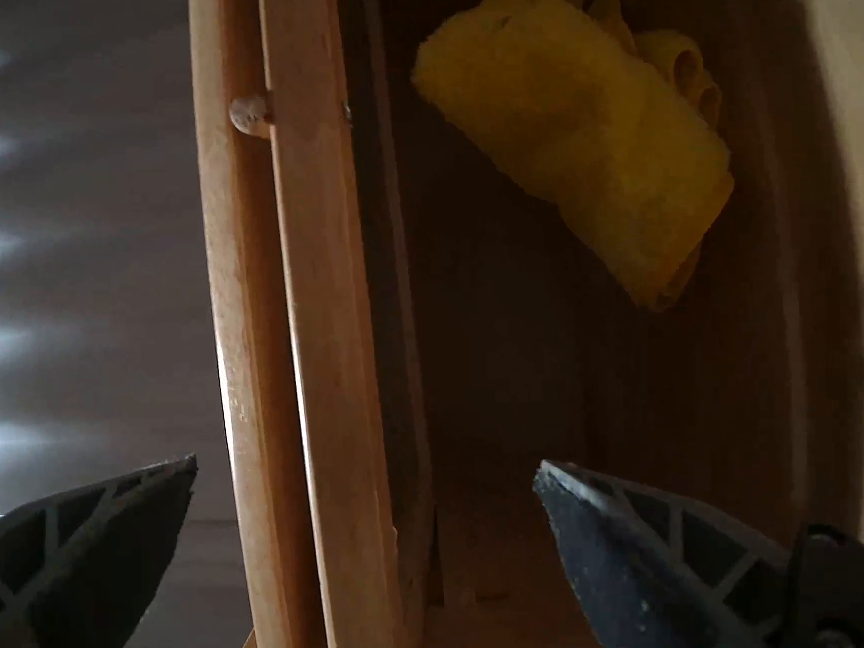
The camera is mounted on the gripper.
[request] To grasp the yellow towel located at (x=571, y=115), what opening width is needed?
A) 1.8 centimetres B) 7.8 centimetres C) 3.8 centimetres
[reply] B
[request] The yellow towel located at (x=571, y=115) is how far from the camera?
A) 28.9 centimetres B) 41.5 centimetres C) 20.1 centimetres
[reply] C
